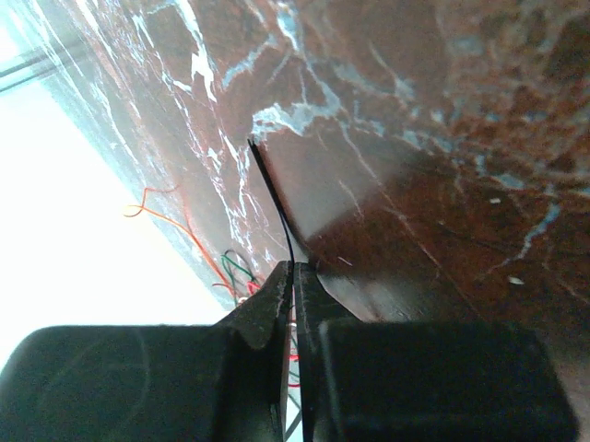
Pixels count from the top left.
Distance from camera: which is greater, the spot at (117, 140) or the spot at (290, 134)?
spot at (117, 140)

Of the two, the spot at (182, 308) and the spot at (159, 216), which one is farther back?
spot at (182, 308)

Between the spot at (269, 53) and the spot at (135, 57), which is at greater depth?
spot at (135, 57)

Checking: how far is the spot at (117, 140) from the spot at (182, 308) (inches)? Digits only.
14.9

